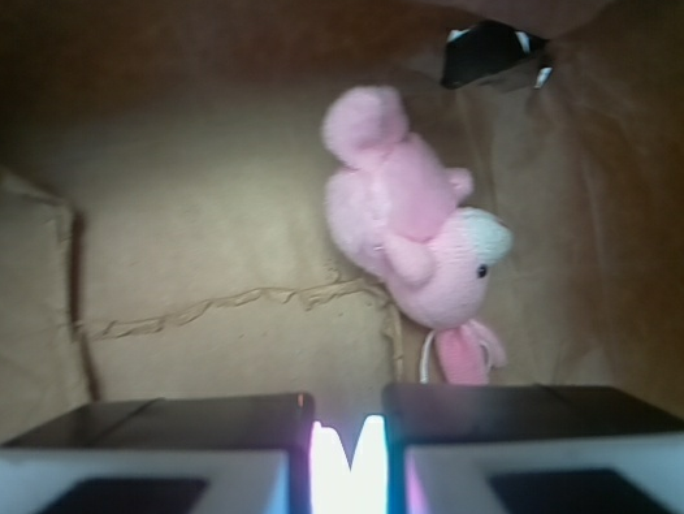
1. how far between the pink bunny near (414, 230) and the spot at pixel (307, 314)
Give it in centimeters. Just the number.
5.2
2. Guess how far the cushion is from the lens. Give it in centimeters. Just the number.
no cushion in this image
